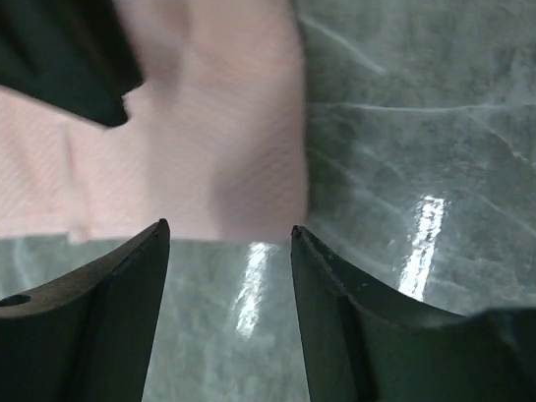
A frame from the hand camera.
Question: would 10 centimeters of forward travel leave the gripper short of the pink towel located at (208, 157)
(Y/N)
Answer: N.

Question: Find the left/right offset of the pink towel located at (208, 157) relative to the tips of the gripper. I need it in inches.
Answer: left: 0.5

